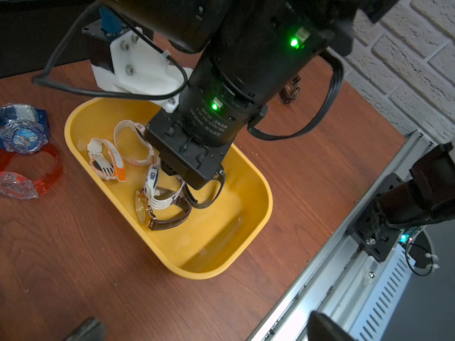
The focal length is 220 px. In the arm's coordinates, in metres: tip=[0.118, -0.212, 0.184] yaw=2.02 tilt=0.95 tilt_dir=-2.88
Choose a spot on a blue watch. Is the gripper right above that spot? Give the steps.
Blue watch: pixel (15, 124)
Going straight down, the gripper lands at: (170, 313)
Gap right in the picture ≈ -0.188 m
Gap up in the picture ≈ 0.176 m
Picture right, in the arm's axes = (cos(yaw), sin(yaw)) = (cos(2.02), sin(2.02)) = (-0.434, 0.901)
Picture up, in the arm's axes = (-sin(yaw), cos(yaw)) = (-0.901, -0.434)
Move = gap right × picture right + gap up × picture up = -0.188 × (-0.434, 0.901) + 0.176 × (-0.901, -0.434) = (-0.077, -0.246) m
New position = tip + move = (0.118, -0.212) + (-0.077, -0.246) = (0.041, -0.458) m
Distance to move = √((-0.077)² + (-0.246)²) = 0.258 m
Lined up (within 0.02 m)? 0.258 ≥ 0.02, so no
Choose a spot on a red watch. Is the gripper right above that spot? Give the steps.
Red watch: pixel (13, 184)
Going straight down, the gripper lands at: (170, 313)
Gap right in the picture ≈ -0.181 m
Gap up in the picture ≈ 0.118 m
Picture right, in the arm's axes = (cos(yaw), sin(yaw)) = (cos(2.02), sin(2.02)) = (-0.434, 0.901)
Picture up, in the arm's axes = (-sin(yaw), cos(yaw)) = (-0.901, -0.434)
Move = gap right × picture right + gap up × picture up = -0.181 × (-0.434, 0.901) + 0.118 × (-0.901, -0.434) = (-0.028, -0.214) m
New position = tip + move = (0.118, -0.212) + (-0.028, -0.214) = (0.090, -0.426) m
Distance to move = √((-0.028)² + (-0.214)²) = 0.216 m
Lined up (within 0.02 m)? 0.216 ≥ 0.02, so no
